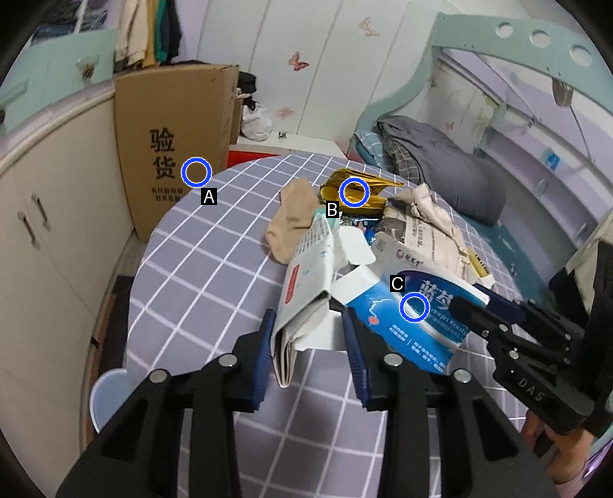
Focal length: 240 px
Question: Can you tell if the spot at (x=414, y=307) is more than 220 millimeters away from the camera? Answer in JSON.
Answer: {"answer": false}

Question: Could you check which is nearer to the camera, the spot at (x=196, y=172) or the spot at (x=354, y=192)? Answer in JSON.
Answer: {"answer": "spot at (x=354, y=192)"}

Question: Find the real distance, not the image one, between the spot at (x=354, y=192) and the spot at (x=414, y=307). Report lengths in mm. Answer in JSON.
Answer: {"answer_mm": 164}

